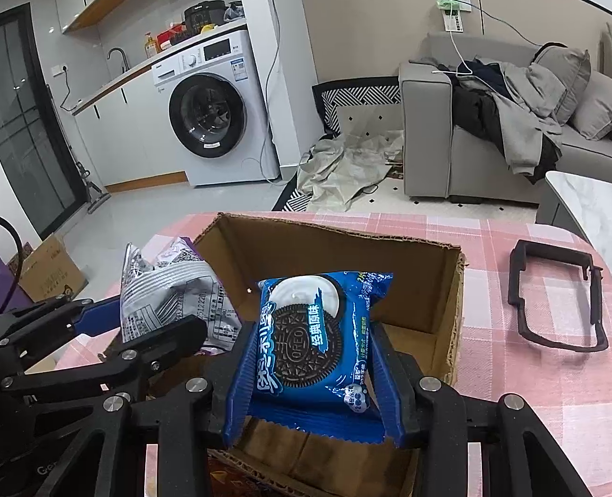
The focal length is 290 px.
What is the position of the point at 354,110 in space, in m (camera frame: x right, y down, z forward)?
(0.299, -0.860, 1.643)

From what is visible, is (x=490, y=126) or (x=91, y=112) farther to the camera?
(x=91, y=112)

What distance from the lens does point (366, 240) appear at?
0.179 m

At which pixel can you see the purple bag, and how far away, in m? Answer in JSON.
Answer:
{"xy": [176, 291], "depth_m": 0.132}

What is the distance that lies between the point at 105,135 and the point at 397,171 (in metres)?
2.067

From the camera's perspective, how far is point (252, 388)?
3.50 inches

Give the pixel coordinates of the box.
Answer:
(441, 310)

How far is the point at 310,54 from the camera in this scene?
1425 mm

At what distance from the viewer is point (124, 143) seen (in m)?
1.705

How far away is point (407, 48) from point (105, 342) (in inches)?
70.94

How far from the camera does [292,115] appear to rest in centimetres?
130.0

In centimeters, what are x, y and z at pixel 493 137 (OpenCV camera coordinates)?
(65.9, -40.0, 81.9)

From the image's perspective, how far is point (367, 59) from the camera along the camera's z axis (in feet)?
4.658

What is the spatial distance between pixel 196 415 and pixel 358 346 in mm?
60

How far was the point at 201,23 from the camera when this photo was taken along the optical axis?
48.11 inches

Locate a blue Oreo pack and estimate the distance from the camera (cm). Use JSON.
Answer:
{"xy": [313, 338], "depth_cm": 10.2}

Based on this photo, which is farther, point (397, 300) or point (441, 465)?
point (397, 300)

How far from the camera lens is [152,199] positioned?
1.766 metres

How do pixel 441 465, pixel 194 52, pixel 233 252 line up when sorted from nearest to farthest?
1. pixel 441 465
2. pixel 233 252
3. pixel 194 52

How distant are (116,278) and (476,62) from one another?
6.751ft
